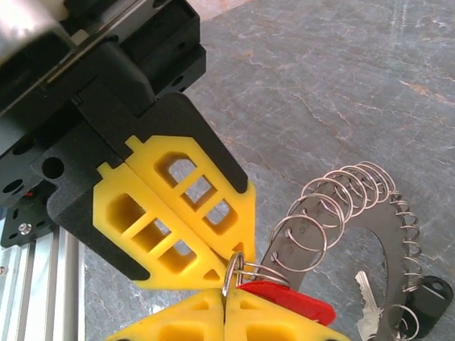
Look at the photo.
- So is the dark oval-tagged key located at (428, 301) left of the fingers, or right of them?
- Right.
- What's the straight-line gap from fingertip to the red-tagged key located at (301, 304)?
- The fingertips are 3.7 cm from the red-tagged key located at (301, 304).
- For alignment with the silver key located at (367, 326), what lateral step should the arm take?
- From here, 9.3 cm to the right.
- Along the direction of approach, how far does the dark oval-tagged key located at (428, 301) lie ahead of the tips?
- The dark oval-tagged key located at (428, 301) is 7.9 cm ahead.
- How far must the end effector move forward until its tips are level with the silver key located at (367, 326)?
- 7.8 cm forward.
